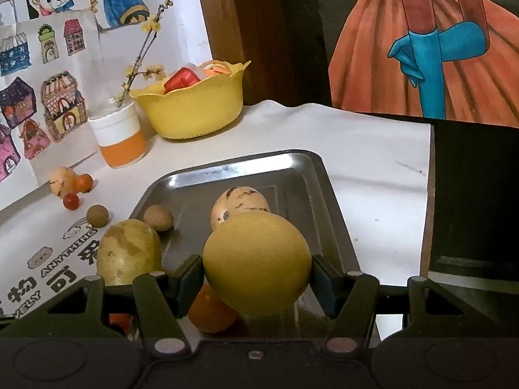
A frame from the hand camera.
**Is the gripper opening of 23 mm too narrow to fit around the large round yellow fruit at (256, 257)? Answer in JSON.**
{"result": true}

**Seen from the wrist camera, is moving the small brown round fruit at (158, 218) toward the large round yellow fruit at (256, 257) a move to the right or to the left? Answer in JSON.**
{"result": "right"}

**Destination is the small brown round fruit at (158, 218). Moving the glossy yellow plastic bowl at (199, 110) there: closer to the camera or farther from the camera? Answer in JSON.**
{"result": "closer"}

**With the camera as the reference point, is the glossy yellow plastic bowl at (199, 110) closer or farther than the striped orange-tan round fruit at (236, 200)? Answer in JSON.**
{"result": "farther"}

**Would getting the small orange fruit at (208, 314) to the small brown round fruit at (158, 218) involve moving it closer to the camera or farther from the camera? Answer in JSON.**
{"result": "farther"}

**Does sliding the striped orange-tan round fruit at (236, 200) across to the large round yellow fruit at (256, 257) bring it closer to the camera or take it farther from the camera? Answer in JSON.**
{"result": "closer"}

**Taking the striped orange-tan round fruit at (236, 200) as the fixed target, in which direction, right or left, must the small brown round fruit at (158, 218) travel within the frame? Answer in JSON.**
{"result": "right"}

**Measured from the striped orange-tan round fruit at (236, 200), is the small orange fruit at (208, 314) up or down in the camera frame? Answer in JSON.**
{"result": "down"}

